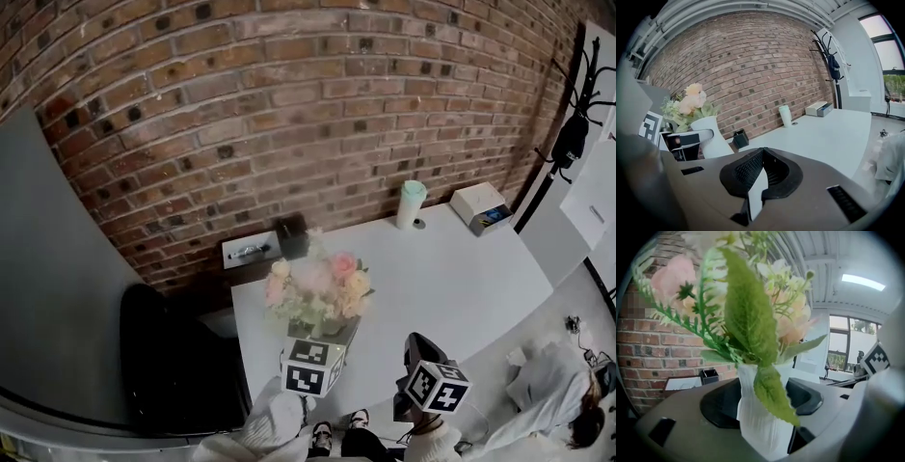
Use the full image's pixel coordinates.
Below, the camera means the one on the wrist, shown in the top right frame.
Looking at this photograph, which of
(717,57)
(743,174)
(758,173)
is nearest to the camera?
(743,174)

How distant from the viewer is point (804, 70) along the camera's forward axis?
2.178 ft

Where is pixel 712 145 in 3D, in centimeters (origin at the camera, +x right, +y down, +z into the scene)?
(-12.3, 7.4, 13.8)

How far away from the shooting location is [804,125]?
516 mm

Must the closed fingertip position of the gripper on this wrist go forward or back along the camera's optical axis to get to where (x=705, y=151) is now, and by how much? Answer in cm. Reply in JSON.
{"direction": "forward", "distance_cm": 2.3}

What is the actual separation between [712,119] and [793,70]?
838 millimetres

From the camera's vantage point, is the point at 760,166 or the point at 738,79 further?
the point at 738,79

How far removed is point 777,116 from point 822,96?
0.78 metres

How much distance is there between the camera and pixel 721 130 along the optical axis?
0.54 meters

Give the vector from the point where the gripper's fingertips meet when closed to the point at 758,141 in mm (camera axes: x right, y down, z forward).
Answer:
(-28, 164, 431)

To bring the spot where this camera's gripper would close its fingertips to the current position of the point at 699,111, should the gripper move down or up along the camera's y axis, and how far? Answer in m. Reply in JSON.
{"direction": "up", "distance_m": 0.061}

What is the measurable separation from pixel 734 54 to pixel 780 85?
20.77 inches

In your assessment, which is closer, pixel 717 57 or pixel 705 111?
pixel 705 111

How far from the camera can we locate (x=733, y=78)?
50.8cm

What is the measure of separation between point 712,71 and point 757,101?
482mm

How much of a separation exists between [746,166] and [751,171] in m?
0.02

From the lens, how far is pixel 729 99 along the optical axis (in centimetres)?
52.4

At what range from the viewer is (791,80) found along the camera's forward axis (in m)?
0.64

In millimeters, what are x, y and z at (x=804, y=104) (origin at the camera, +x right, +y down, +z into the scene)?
(490, -123, 716)

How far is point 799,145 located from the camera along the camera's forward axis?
1.144 ft

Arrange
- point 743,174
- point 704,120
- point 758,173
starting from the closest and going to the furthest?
point 743,174 < point 758,173 < point 704,120

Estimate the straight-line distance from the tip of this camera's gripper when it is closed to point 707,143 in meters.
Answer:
0.13

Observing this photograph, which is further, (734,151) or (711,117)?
(734,151)

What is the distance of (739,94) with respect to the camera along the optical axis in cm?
53.9

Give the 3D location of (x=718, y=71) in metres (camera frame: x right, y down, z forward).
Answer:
(-0.377, -0.369, 0.468)

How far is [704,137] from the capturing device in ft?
0.38

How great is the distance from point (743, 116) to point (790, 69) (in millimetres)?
676
